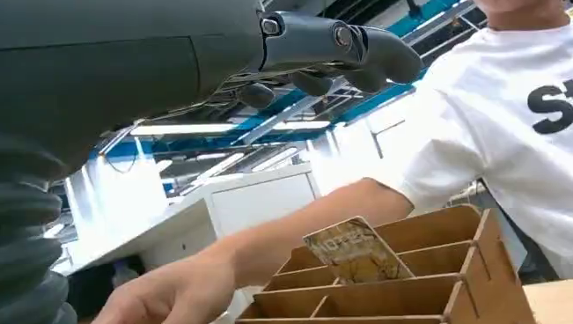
How far into the scene is the point at (437, 239), counting from the camera, in centimetres? 23.9 centimeters
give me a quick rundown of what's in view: A dark robotic hand reaches in from the upper left, above a wooden organizer with a patterned card sticking out of it. A person in a white T-shirt stands on the right with one arm stretched across behind the organizer. The background is a bright indoor space with exposed ceiling beams and strip lights.
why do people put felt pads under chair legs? They keep the legs from scratching the floor and cut down on noise when the chair is moved.
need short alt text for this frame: A dark robotic hand hovers over a divided wooden holder with a card in it while a person reaches across behind.
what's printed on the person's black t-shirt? The T-shirt is actually white, with dark lettering that is only partly in frame.
